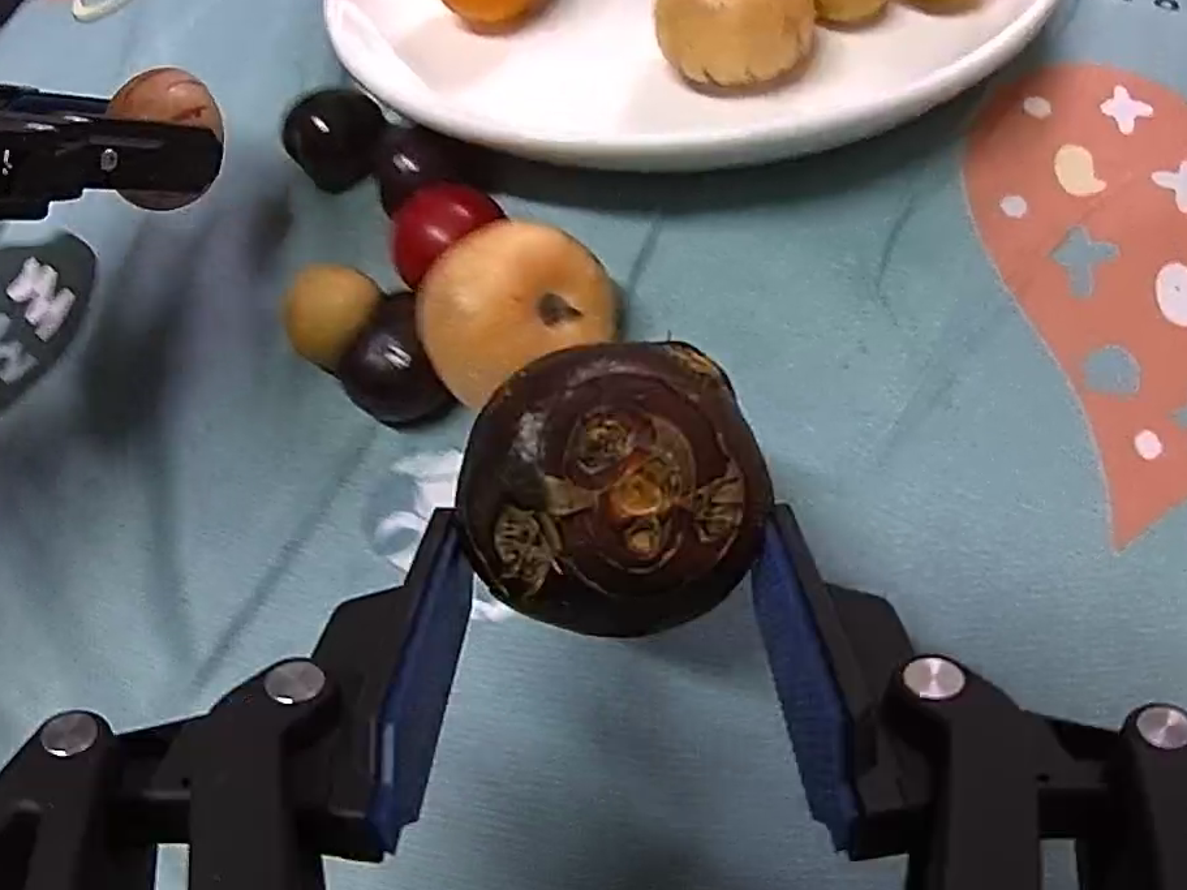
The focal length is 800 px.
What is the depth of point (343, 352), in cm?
19.0
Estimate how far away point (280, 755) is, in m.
0.064
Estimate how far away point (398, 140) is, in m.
0.218
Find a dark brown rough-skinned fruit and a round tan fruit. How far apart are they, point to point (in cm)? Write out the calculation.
Dark brown rough-skinned fruit: pixel (616, 489), depth ≈ 10.5 cm
Round tan fruit: pixel (508, 295), depth ≈ 16.4 cm
Offset across the image ≈ 3.6 cm
Depth offset = 16.4 − 10.5 = 5.9 cm
Total distance = √(offset across the image² + depth offset²) = √(3.6² + 5.9²) = 6.9 cm
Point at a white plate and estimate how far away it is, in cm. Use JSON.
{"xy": [580, 84], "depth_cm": 23.4}
